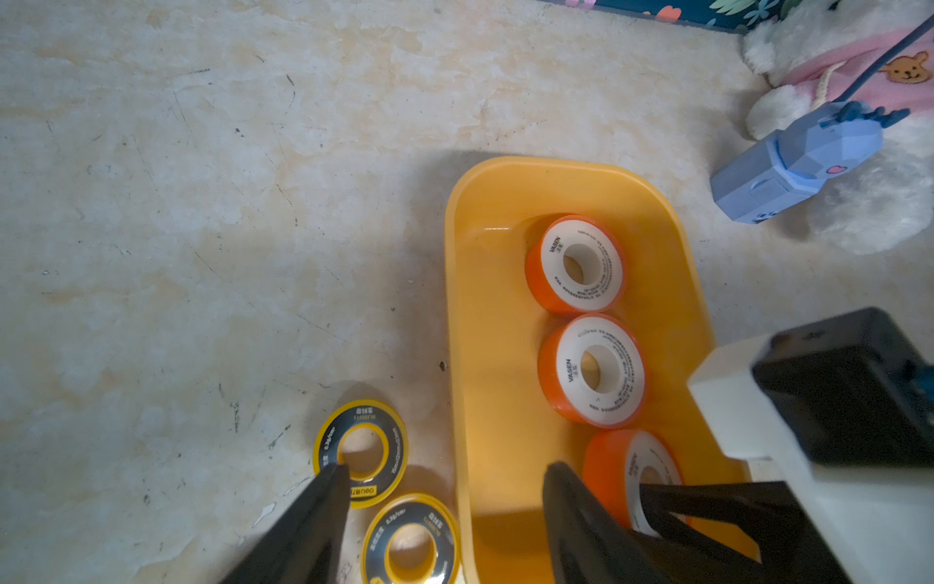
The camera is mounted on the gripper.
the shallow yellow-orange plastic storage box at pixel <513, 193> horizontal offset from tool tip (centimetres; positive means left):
-4.2
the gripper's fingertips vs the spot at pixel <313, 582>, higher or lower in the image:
higher
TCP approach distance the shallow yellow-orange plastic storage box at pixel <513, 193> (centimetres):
17.1
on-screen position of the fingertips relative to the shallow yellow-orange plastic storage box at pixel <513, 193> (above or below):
below
